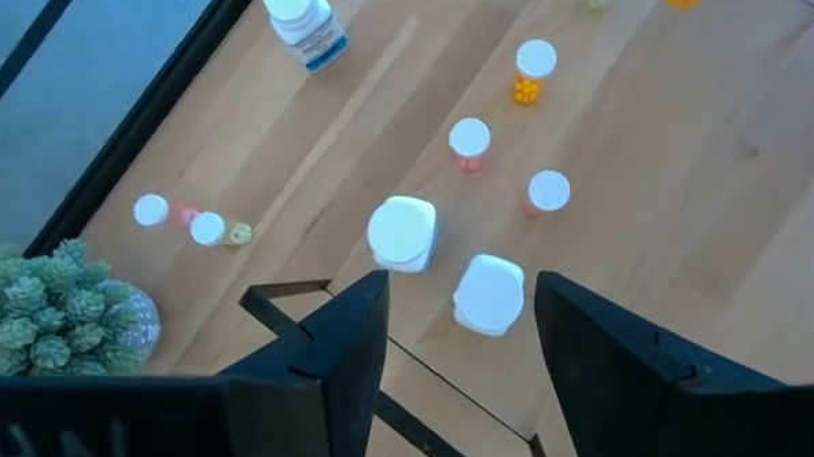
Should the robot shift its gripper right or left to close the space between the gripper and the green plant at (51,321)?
left
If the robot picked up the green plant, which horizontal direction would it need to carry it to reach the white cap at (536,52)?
right
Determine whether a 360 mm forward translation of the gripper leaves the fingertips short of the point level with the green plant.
No.
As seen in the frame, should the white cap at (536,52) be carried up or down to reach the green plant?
down
